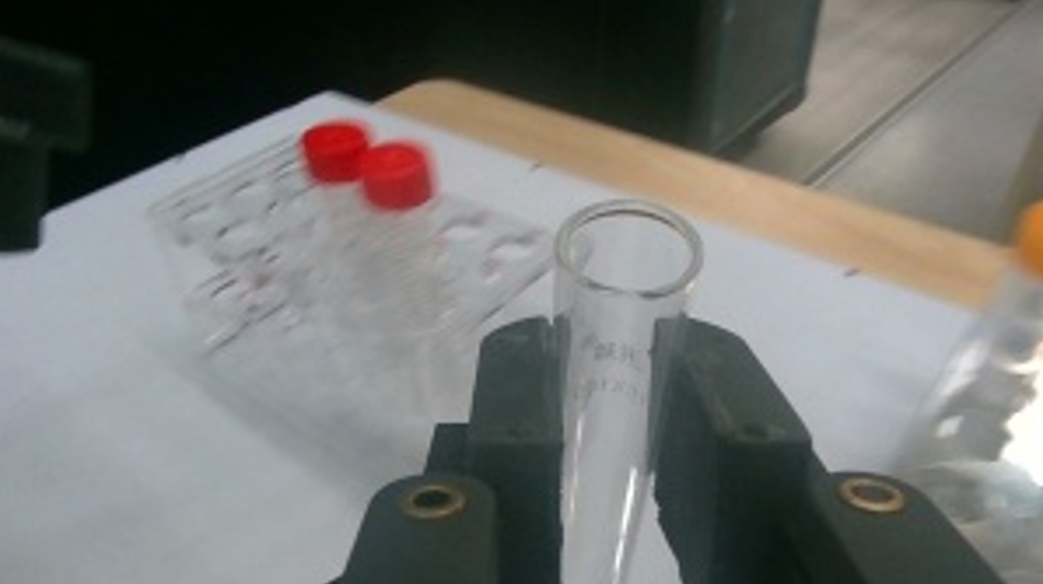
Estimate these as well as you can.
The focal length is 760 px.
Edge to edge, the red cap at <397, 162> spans 2 cm.
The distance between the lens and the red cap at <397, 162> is 21 cm.
